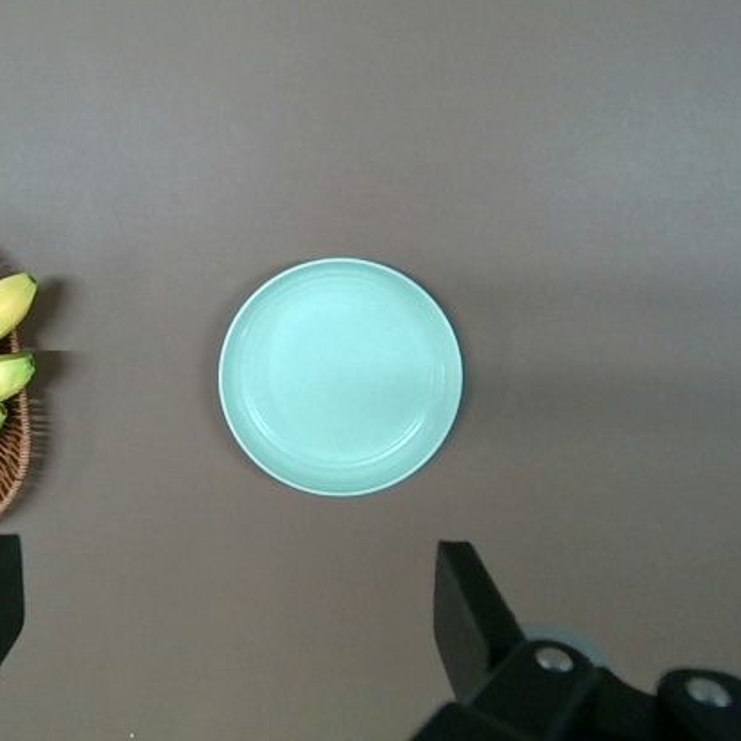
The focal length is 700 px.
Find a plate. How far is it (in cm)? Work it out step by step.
Position in the image: (338, 378)
Opposite edges: (219, 376), (461, 376)
Apparent size = 461 - 219 = 242 px
Physical size ≈ 19.9 cm
Distance from the camera = focal length × physical size / apparent size = 700 × 19.9 / 242 = 57.6 cm
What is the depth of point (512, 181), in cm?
57.0
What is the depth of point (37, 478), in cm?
62.2
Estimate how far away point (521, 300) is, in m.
0.583
